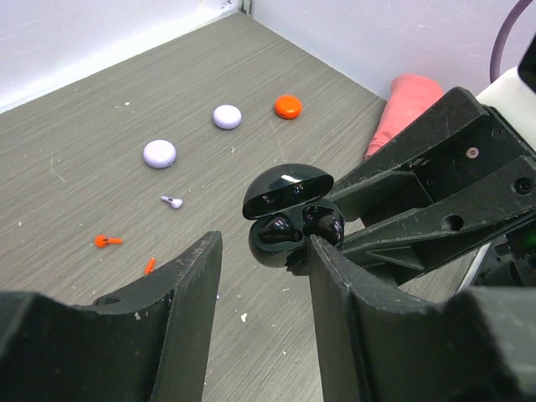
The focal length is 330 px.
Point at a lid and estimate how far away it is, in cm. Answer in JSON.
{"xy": [289, 184], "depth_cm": 15.1}
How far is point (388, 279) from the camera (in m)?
0.20
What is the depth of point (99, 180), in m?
0.48
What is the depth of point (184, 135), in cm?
55.1
